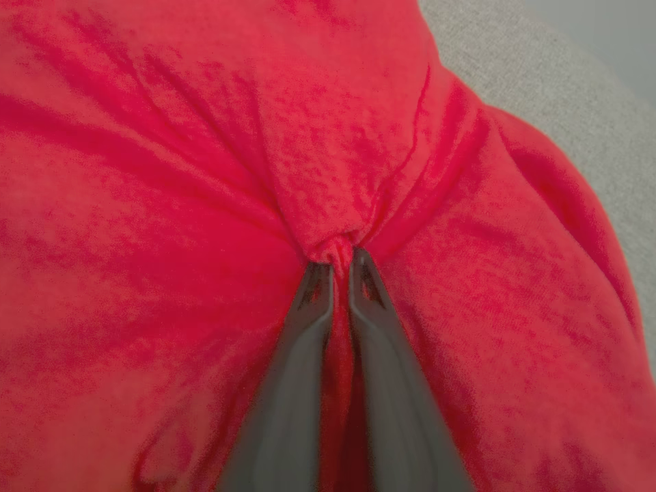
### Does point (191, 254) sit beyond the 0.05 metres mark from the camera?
yes

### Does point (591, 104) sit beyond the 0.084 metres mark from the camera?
yes

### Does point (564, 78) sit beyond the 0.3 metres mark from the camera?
no

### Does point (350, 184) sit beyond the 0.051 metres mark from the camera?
yes

